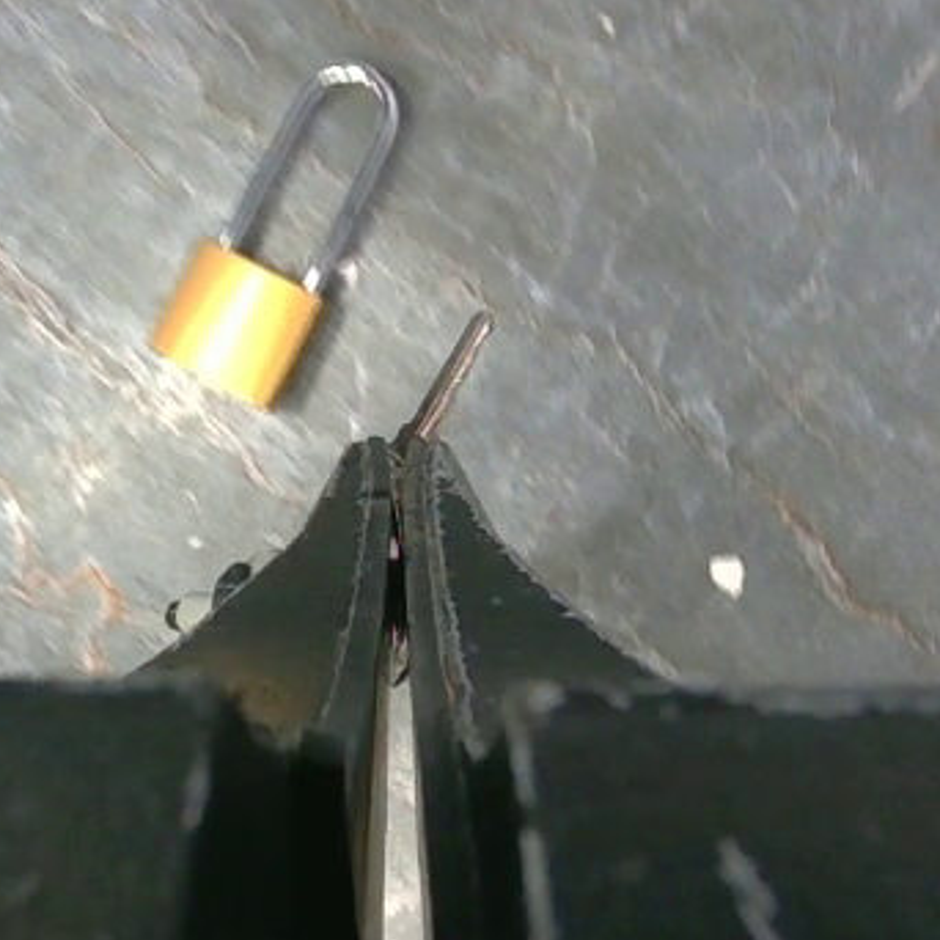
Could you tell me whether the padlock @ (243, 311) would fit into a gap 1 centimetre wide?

no

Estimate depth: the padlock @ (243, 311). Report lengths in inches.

about 9.5 inches

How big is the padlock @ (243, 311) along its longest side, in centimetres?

about 7.5 centimetres

